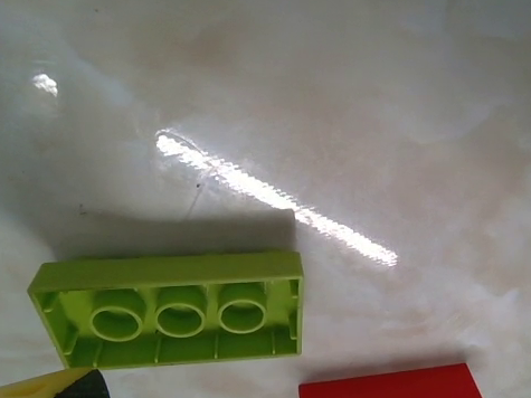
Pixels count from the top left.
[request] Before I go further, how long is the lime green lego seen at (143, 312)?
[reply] 6.4 cm
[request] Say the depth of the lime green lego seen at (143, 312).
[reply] 11.4 cm
